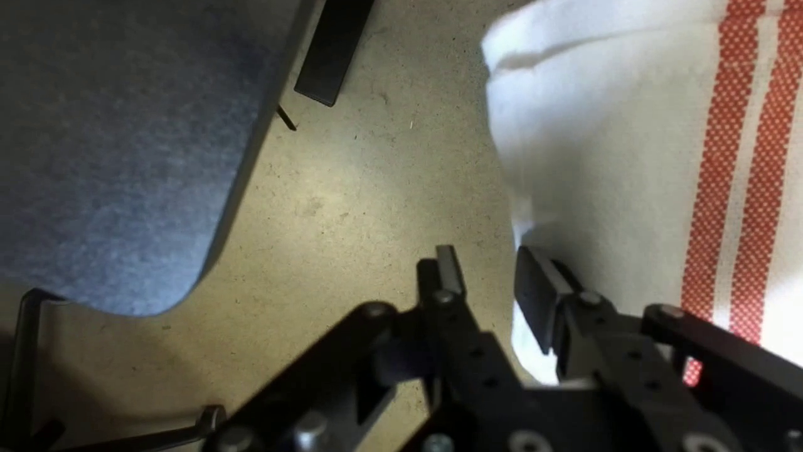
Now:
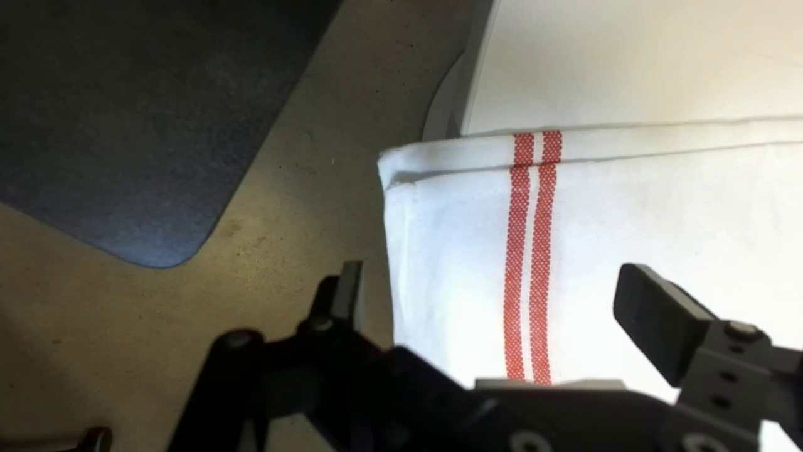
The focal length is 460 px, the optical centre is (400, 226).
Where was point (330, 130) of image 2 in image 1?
[405, 90]
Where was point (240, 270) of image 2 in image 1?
[326, 249]
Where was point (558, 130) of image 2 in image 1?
out of view
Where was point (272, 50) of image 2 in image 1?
out of view
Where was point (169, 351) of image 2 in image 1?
[267, 332]
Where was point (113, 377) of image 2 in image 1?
[219, 359]
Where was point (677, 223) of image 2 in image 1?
out of view
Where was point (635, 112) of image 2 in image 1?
out of view
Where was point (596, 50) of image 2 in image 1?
out of view
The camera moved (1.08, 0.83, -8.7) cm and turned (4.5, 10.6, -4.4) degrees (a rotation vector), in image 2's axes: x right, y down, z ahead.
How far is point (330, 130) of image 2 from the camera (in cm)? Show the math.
In image 1: (405, 90)
Lens distortion: small
Without the rotation = (405, 90) rotated by (-4.5, -10.6, 4.4) degrees = (329, 125)
Disparity in y = 125 - 130 = -5 px, too small to triangulate
Estimated depth ≈ 94.9 cm
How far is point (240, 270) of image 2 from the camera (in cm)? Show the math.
In image 1: (326, 249)
Lens distortion: small
Without the rotation = (326, 249) rotated by (-4.5, -10.6, 4.4) degrees = (231, 278)
Disparity in x = 231 - 240 = -9 px, too small to triangulate
Estimated depth ≈ 103.7 cm
